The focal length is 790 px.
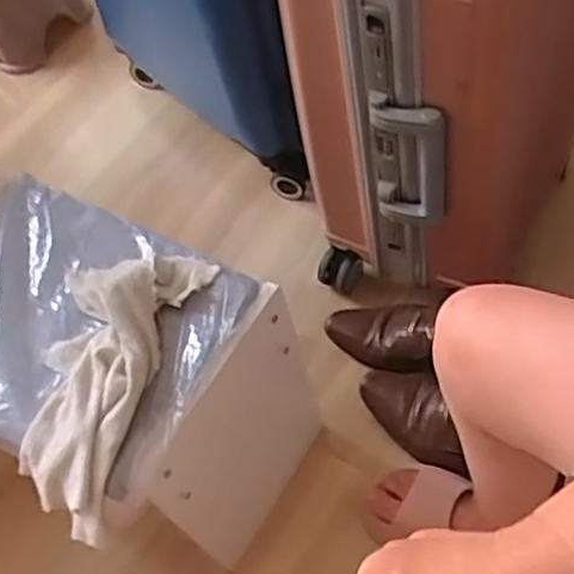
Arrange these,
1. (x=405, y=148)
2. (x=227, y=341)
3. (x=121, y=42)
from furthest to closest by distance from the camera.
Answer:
(x=121, y=42), (x=405, y=148), (x=227, y=341)

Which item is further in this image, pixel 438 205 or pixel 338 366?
pixel 338 366

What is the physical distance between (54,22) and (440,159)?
1.061 metres

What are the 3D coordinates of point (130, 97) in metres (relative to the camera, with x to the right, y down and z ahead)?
(-0.282, -0.345, 1.554)

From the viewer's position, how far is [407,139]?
2.617 ft

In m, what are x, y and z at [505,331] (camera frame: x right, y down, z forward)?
(0.154, 0.031, 0.539)

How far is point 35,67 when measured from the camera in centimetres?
162.1

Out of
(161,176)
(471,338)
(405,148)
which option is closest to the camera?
(471,338)

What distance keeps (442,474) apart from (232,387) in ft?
0.917

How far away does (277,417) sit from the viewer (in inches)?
39.34

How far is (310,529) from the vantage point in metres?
0.986

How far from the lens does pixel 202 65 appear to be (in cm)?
115.6

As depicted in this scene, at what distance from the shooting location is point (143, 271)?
29.15 inches

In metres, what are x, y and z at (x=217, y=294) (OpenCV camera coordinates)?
(-0.062, 0.009, 0.746)

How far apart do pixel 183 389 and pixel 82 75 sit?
1.049 metres

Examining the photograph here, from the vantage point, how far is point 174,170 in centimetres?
162.8

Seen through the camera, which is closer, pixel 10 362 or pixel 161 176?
pixel 10 362

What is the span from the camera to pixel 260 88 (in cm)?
114.0

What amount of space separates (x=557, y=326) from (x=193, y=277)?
0.359 metres

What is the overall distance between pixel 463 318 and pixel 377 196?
0.362m

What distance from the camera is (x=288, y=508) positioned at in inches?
39.22

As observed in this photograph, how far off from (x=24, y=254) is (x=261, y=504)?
420mm

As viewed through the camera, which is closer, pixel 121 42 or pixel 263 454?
pixel 263 454
